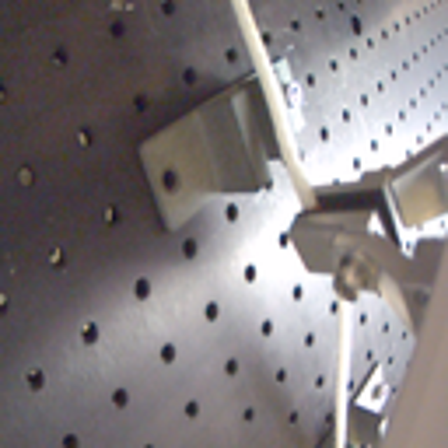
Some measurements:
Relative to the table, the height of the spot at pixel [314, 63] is 0.0cm.
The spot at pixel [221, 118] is 2.0cm above the table.
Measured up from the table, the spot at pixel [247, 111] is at 2.9cm.
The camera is 13.5cm above the table.
